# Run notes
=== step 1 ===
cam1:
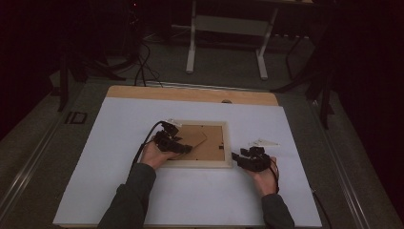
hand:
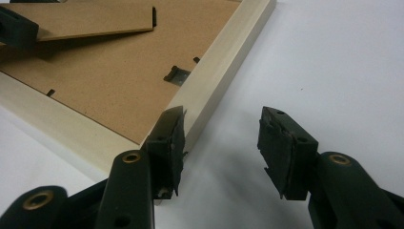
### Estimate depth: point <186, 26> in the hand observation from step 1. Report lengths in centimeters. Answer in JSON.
{"result_cm": 17.8}

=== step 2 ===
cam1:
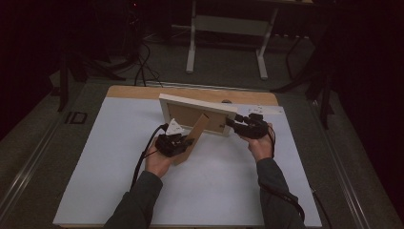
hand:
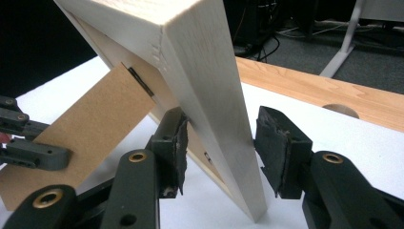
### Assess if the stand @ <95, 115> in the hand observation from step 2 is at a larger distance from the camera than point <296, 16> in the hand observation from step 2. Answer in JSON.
{"result": false}

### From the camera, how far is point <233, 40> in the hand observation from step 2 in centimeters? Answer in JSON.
{"result_cm": 149.3}

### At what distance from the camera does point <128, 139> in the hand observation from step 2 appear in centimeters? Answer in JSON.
{"result_cm": 29.9}

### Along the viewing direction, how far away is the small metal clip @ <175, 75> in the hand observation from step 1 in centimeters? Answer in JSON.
{"result_cm": 14.7}

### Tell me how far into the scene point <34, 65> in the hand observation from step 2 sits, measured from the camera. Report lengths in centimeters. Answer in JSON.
{"result_cm": 70.0}

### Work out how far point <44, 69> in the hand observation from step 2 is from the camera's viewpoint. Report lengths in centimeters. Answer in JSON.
{"result_cm": 72.4}

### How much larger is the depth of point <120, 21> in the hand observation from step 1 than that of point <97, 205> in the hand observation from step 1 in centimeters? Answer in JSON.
{"result_cm": 11.5}

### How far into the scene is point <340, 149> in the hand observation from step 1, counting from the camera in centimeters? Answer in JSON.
{"result_cm": 12.0}

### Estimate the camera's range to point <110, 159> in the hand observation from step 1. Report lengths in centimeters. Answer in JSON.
{"result_cm": 10.1}

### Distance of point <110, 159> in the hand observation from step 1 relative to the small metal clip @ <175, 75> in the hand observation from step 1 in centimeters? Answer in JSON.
{"result_cm": 7.3}

